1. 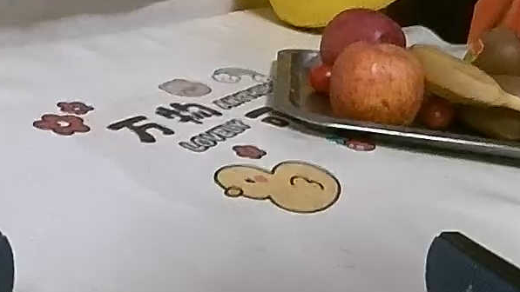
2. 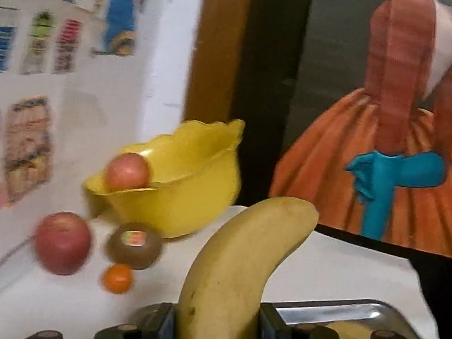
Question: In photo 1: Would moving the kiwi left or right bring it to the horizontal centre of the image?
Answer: left

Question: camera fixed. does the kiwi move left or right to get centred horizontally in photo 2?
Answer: right

